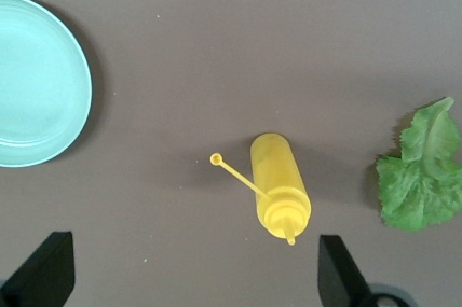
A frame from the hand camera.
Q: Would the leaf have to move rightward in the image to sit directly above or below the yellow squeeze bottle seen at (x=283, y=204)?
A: no
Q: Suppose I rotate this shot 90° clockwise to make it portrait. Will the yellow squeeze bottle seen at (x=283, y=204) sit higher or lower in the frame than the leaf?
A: higher
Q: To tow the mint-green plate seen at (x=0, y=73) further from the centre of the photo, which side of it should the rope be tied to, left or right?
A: left
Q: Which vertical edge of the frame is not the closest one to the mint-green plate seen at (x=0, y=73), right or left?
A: right
